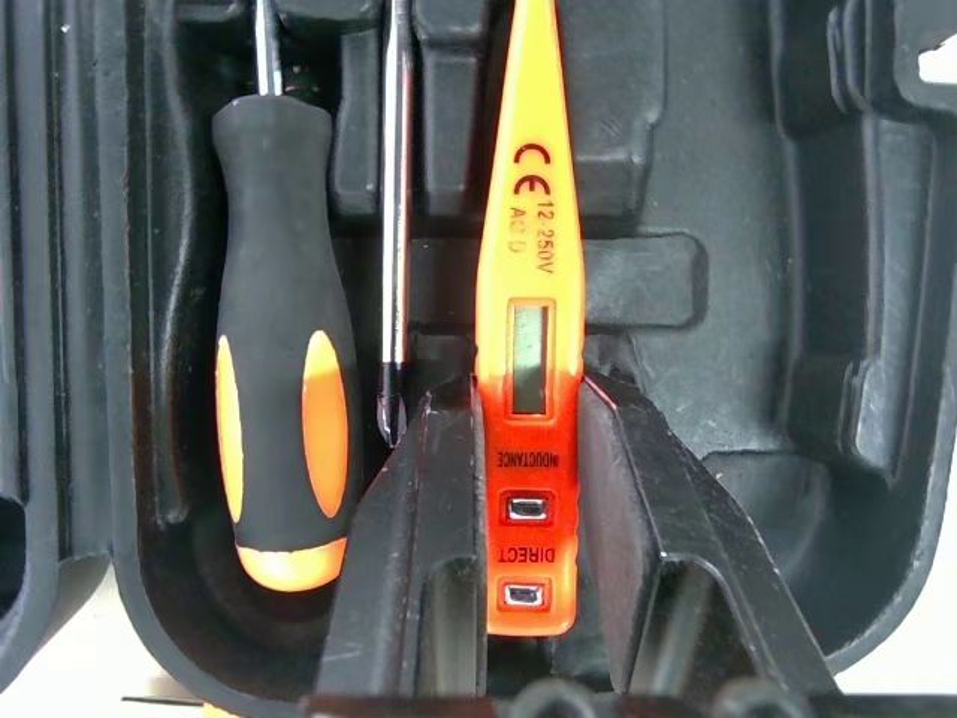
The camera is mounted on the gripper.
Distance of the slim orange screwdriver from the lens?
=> About 9.1 centimeters
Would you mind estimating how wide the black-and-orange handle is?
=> About 2.2 centimeters
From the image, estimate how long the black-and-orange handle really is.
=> About 8.3 centimeters
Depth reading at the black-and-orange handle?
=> About 9.6 centimeters
